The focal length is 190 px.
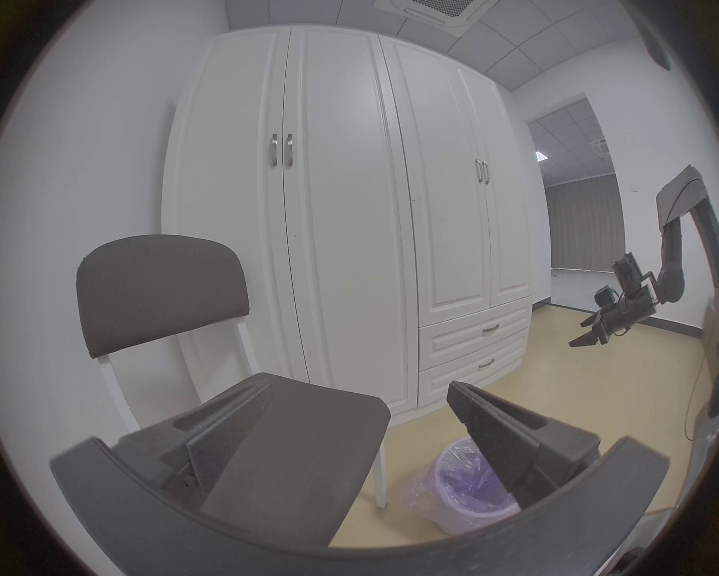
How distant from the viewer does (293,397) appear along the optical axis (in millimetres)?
357

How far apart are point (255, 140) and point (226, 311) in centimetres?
49.8

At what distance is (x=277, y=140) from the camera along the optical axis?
1.535 ft

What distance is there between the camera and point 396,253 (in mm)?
613

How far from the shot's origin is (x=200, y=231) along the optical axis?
446 mm

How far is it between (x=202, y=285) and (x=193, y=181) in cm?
34.3

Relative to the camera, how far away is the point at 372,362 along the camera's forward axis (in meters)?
0.638

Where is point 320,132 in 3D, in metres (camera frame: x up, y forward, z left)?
(0.484, 0.500, 0.120)

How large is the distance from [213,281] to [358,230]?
41.3cm

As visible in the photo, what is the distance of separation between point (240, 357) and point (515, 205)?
133.1 centimetres

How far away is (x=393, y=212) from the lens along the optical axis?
59.5 centimetres

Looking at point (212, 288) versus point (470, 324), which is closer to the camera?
point (212, 288)

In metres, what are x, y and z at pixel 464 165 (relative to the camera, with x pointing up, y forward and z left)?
(0.504, 0.652, -0.429)

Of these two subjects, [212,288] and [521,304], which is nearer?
[212,288]

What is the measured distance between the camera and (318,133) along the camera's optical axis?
0.498 metres

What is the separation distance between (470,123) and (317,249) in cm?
90.9

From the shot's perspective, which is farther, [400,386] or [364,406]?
[400,386]

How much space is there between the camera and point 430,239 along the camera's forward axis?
642mm

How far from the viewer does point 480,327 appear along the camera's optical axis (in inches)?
30.02

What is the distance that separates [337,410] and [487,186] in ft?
3.208

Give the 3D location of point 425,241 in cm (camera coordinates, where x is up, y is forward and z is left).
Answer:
(16.3, 63.8, -22.9)

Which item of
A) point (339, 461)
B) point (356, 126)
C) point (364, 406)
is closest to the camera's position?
point (339, 461)

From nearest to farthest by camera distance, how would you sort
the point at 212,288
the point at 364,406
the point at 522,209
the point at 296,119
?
1. the point at 364,406
2. the point at 212,288
3. the point at 296,119
4. the point at 522,209
